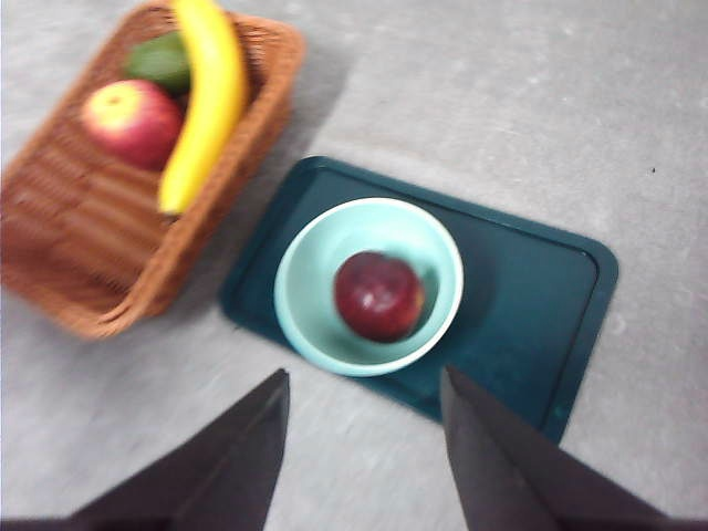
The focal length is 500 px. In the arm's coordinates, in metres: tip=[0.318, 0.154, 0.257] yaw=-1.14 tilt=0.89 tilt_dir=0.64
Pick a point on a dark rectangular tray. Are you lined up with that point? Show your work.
Dark rectangular tray: at (531, 322)
Spot straight below the gripper: (451, 476)
Gap right in the image ≈ 0.064 m
Gap up in the image ≈ 0.096 m
Image right, in the arm's axes = (cos(yaw), sin(yaw)) = (cos(-1.14), sin(-1.14)) = (0.418, -0.909)
Image up, in the arm's axes = (-sin(yaw), cos(yaw)) = (0.909, 0.418)
Move = gap right × image right + gap up × image up = 0.064 × (0.418, -0.909) + 0.096 × (0.909, 0.418) = (0.114, -0.018) m
New position = tip + move = (0.318, 0.154) + (0.114, -0.018) = (0.432, 0.136) m
Distance to move = √(0.114² + (-0.018)²) = 0.115 m
Lined up (within 0.02 m)? 0.115 ≥ 0.02, so no
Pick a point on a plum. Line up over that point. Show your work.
Plum: at (379, 295)
Spot straight below the gripper: (451, 476)
Gap right in the image ≈ -0.030 m
Gap up in the image ≈ 0.098 m
Image right, in the arm's axes = (cos(yaw), sin(yaw)) = (cos(-1.14), sin(-1.14)) = (0.418, -0.909)
Image up, in the arm's axes = (-sin(yaw), cos(yaw)) = (0.909, 0.418)
Move = gap right × image right + gap up × image up = -0.030 × (0.418, -0.909) + 0.098 × (0.909, 0.418) = (0.077, 0.068) m
New position = tip + move = (0.318, 0.154) + (0.077, 0.068) = (0.395, 0.222) m
Distance to move = √(0.077² + 0.068²) = 0.103 m
Lined up to begin with (within 0.02 m)? 0.103 ≥ 0.02, so no
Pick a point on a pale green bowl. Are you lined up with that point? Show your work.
Pale green bowl: at (303, 304)
Spot straight below the gripper: (451, 476)
Gap right in the image ≈ -0.087 m
Gap up in the image ≈ 0.105 m
Image right, in the arm's axes = (cos(yaw), sin(yaw)) = (cos(-1.14), sin(-1.14)) = (0.418, -0.909)
Image up, in the arm's axes = (-sin(yaw), cos(yaw)) = (0.909, 0.418)
Move = gap right × image right + gap up × image up = -0.087 × (0.418, -0.909) + 0.105 × (0.909, 0.418) = (0.059, 0.123) m
New position = tip + move = (0.318, 0.154) + (0.059, 0.123) = (0.377, 0.277) m
Distance to move = √(0.059² + 0.123²) = 0.136 m
Lined up (within 0.02 m)? 0.136 ≥ 0.02, so no
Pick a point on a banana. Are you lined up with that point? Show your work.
Banana: at (206, 99)
Spot straight below the gripper: (451, 476)
Gap right in the image ≈ -0.167 m
Gap up in the image ≈ 0.278 m
Image right, in the arm's axes = (cos(yaw), sin(yaw)) = (cos(-1.14), sin(-1.14)) = (0.418, -0.909)
Image up, in the arm's axes = (-sin(yaw), cos(yaw)) = (0.909, 0.418)
Move = gap right × image right + gap up × image up = -0.167 × (0.418, -0.909) + 0.278 × (0.909, 0.418) = (0.183, 0.268) m
New position = tip + move = (0.318, 0.154) + (0.183, 0.268) = (0.501, 0.422) m
Distance to move = √(0.183² + 0.268²) = 0.325 m
Lined up (within 0.02 m)? 0.325 ≥ 0.02, so no
